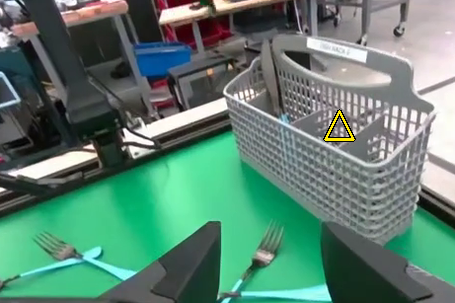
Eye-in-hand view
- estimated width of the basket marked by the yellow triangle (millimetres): 217
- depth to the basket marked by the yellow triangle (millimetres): 442
